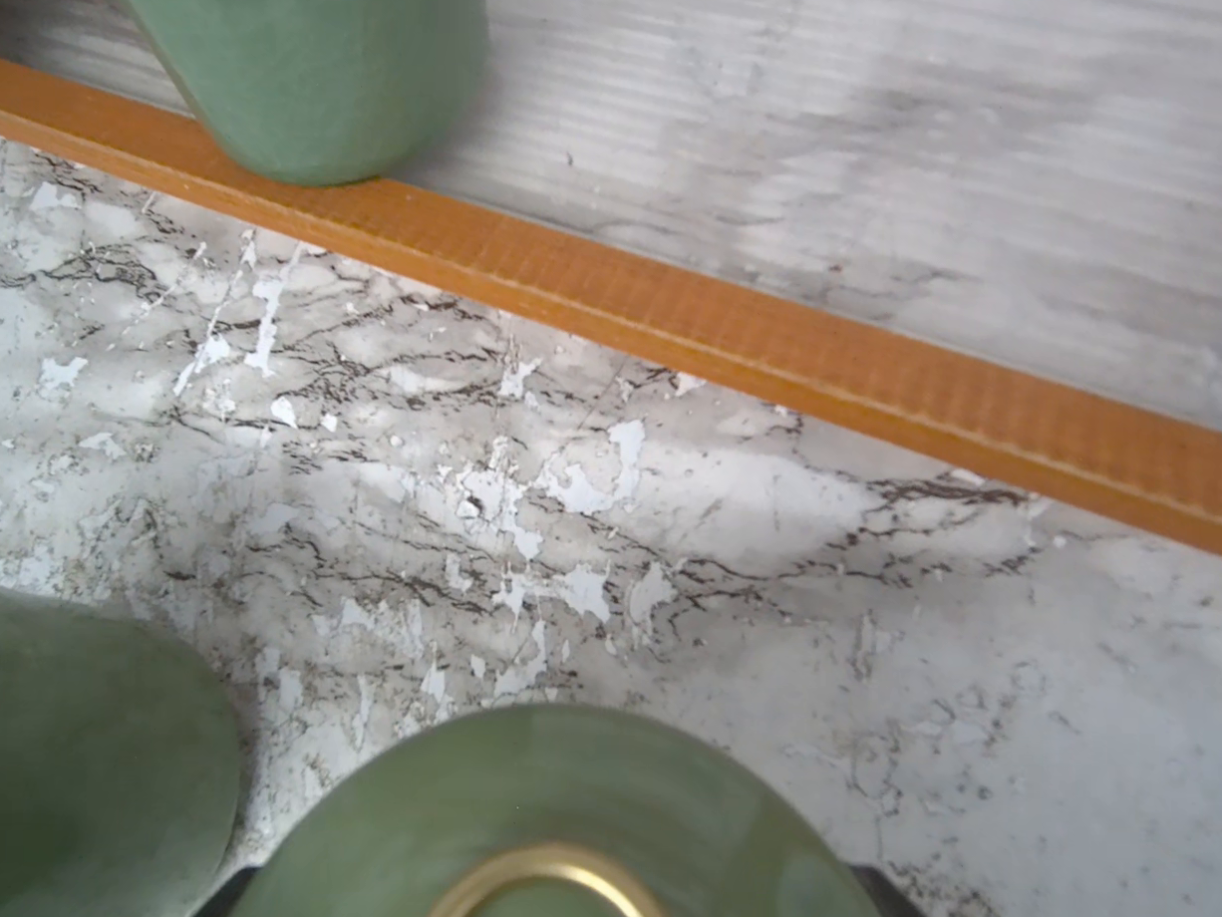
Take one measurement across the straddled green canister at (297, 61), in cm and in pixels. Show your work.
Actual size: about 7.0 cm
Opposite edges: (161, 61), (483, 61)
Apparent size = 483 - 161 = 322 px
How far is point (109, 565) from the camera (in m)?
0.17
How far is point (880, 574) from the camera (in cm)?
14.6
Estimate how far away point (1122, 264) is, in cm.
15.2
